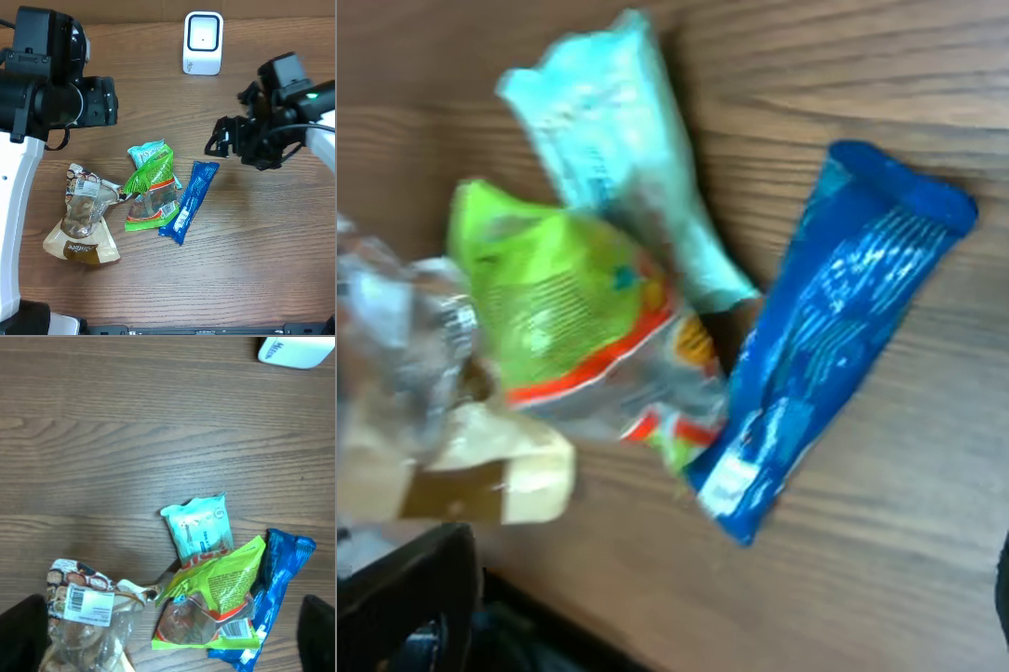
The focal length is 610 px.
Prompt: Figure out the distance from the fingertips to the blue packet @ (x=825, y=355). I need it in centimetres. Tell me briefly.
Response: The blue packet @ (x=825, y=355) lies roughly 13 centimeters from the fingertips.

